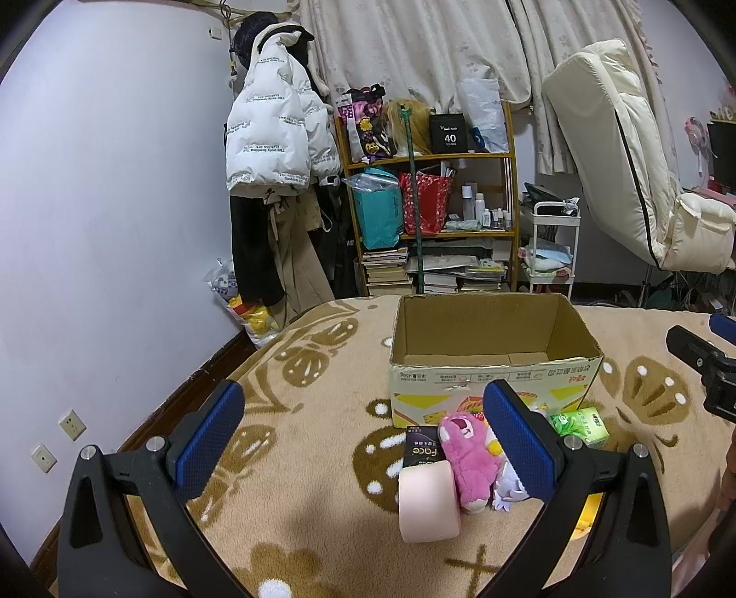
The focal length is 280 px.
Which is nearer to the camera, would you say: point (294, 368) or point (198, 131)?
point (294, 368)

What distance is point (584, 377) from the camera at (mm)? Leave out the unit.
237

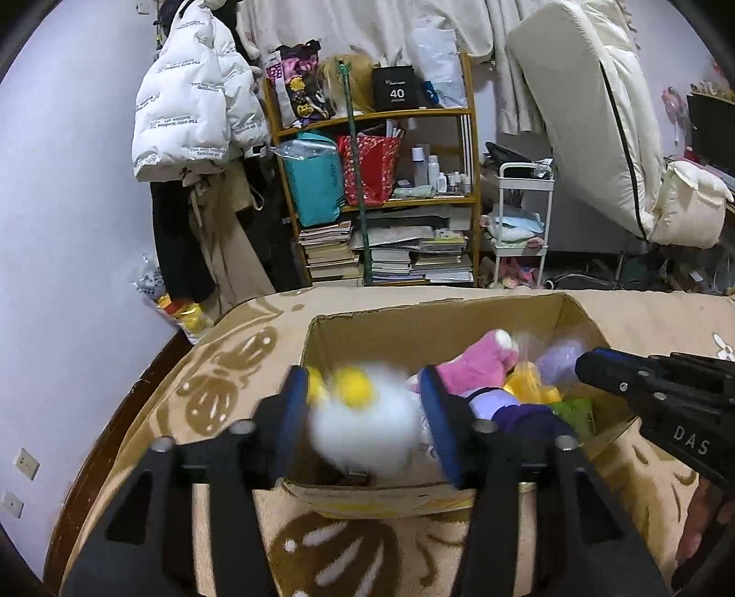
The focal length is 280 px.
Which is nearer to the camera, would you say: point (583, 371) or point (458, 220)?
point (583, 371)

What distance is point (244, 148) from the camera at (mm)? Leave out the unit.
767

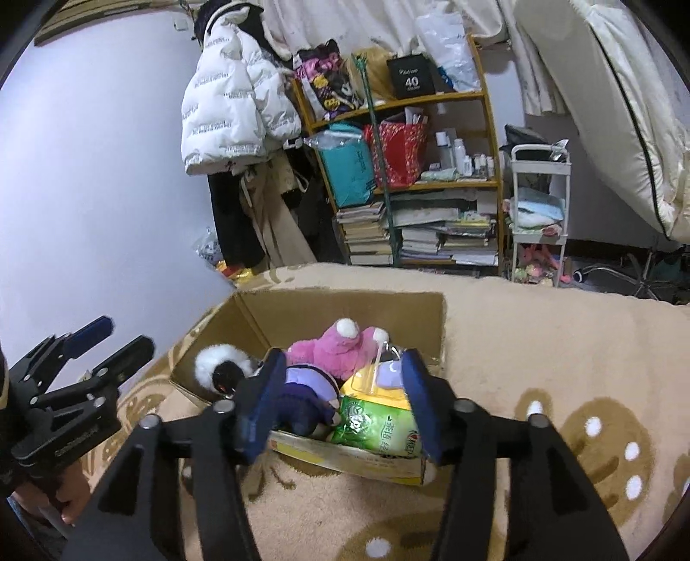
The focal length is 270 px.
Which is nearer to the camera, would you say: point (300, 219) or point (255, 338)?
point (255, 338)

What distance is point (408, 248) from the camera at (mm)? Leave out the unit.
1083

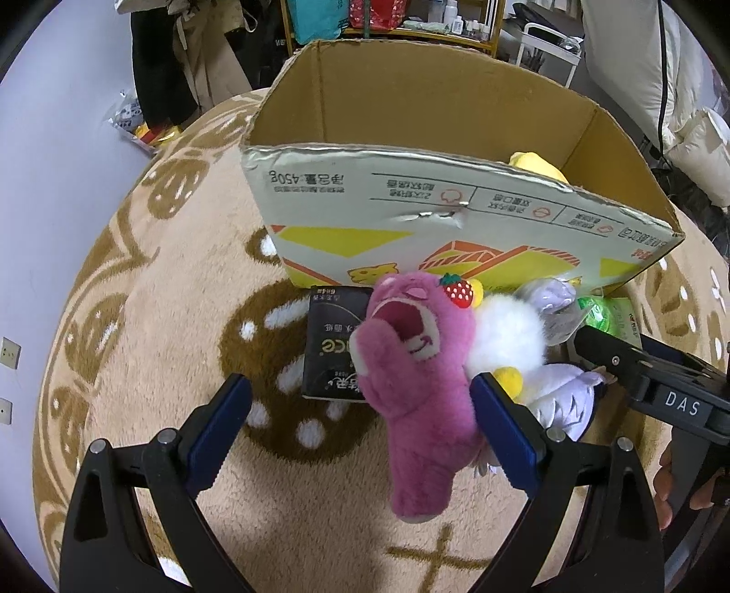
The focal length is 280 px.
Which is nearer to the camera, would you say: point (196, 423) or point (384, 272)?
point (196, 423)

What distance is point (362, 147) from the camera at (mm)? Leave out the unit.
75

